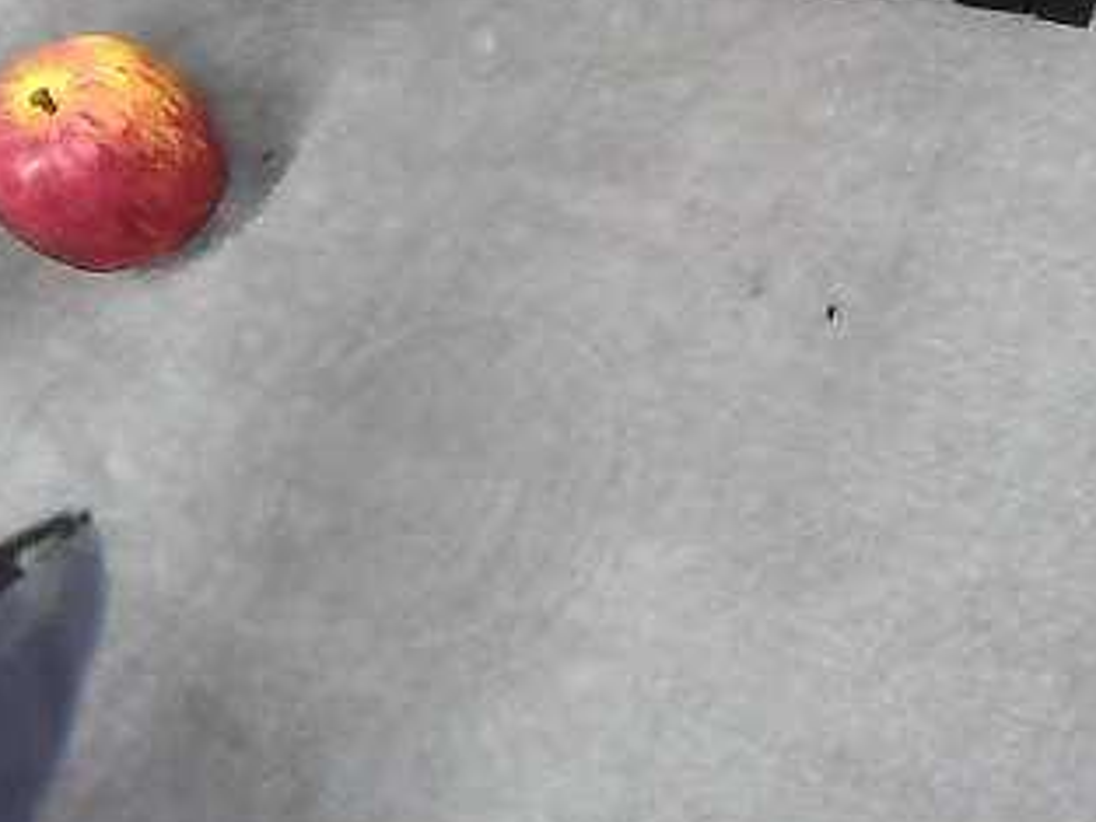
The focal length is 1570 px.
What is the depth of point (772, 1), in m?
0.51
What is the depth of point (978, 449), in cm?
41.2
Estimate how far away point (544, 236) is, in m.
0.49
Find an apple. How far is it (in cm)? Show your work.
Pixel: (89, 141)
Endpoints: (9, 68), (185, 244)
Apparent span = sqrt((185 - 9)^2 + (244 - 68)^2) = 249 px
Actual span ≈ 7.7 cm
Distance from the camera = focal length * actual span / apparent span = 1570 * 7.7 / 249 = 48.6 cm
